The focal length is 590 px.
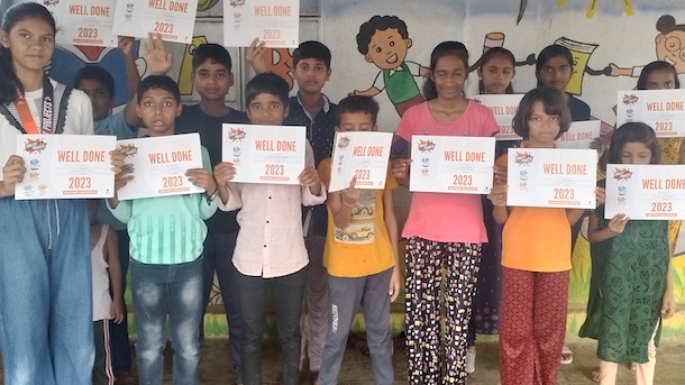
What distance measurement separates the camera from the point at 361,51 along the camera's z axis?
4.25 meters

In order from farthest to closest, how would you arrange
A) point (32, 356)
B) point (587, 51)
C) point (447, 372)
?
point (587, 51) → point (447, 372) → point (32, 356)

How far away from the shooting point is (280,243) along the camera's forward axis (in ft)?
9.39

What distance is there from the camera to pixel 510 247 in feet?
9.73

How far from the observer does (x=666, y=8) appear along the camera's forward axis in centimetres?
428

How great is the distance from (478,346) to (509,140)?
1.62m

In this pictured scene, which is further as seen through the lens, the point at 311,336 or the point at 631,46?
the point at 631,46

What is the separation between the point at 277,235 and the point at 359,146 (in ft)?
1.94

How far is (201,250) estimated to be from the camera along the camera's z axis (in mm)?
2855

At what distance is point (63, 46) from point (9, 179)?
6.99ft

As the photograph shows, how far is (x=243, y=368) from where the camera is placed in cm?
302

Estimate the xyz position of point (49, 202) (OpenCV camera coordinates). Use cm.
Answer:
(-131, 5, 257)

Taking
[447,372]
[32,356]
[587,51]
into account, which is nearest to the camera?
[32,356]

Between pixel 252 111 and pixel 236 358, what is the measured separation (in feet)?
4.99

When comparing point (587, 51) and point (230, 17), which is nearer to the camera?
point (230, 17)

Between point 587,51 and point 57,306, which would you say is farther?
point 587,51

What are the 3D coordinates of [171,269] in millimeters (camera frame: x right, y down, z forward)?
(-818, 370, 2774)

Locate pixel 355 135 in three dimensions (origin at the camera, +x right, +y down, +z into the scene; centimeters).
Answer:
(6, -27, 275)

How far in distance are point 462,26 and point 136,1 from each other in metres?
2.29

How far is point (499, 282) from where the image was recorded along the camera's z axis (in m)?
3.70

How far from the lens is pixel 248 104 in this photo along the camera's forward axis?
2845 millimetres

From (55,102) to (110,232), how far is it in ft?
2.87

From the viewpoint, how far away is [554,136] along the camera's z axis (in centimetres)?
288
